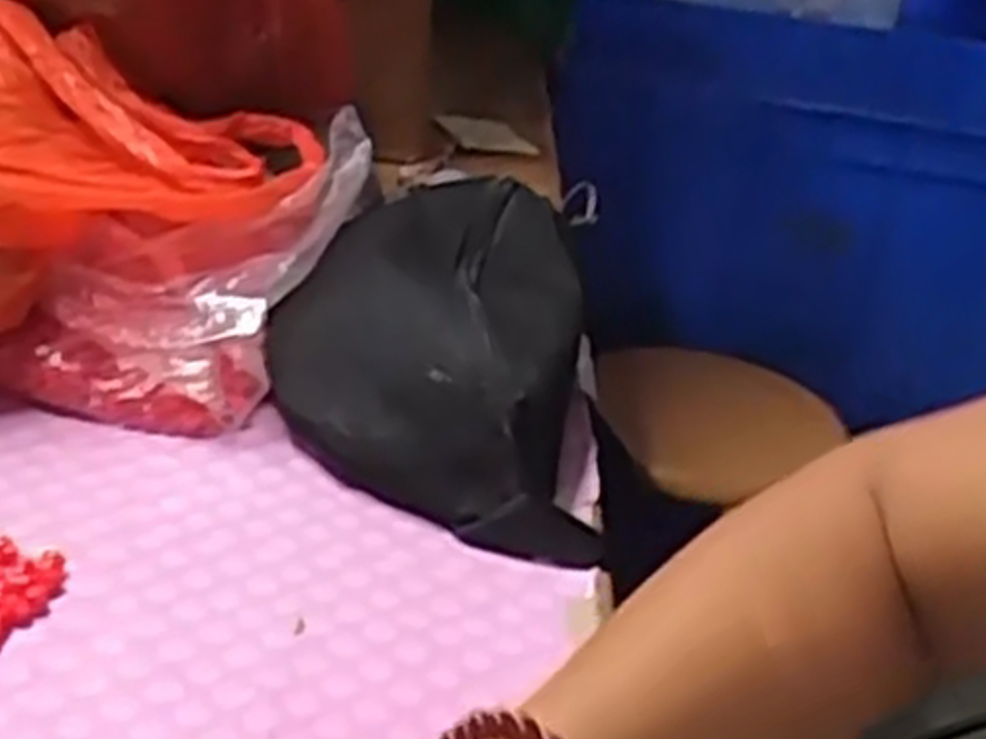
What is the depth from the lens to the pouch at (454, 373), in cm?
64.3
